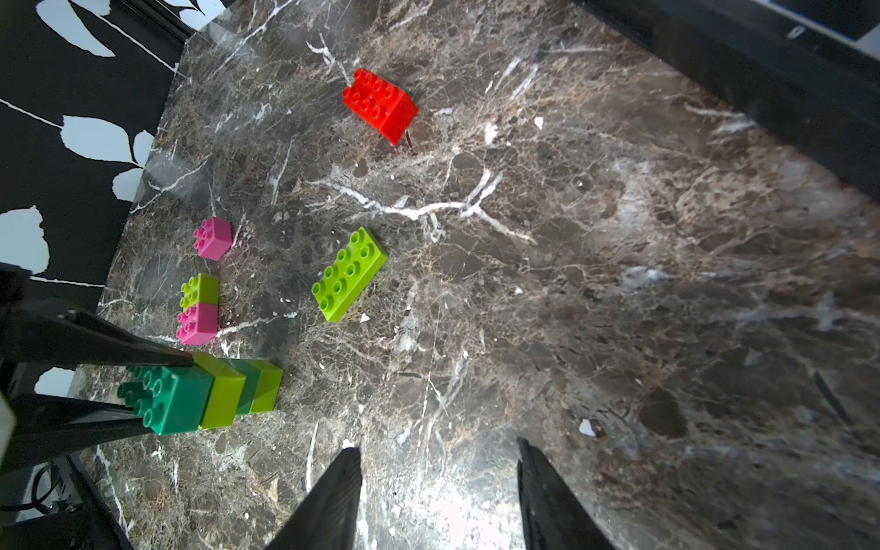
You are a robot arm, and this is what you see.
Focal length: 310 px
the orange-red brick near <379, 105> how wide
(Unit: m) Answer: I'd estimate 0.033 m.
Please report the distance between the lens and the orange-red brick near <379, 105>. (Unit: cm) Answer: 23.5 cm, roughly.
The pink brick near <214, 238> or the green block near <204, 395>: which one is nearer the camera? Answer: The green block is closest.
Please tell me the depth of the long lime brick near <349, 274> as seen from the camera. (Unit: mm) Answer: The camera is 222 mm from the long lime brick near <349, 274>.
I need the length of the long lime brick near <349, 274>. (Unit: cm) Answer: It measures roughly 6.3 cm.
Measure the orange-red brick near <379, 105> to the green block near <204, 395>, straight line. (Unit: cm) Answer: I'd say 22.1 cm.
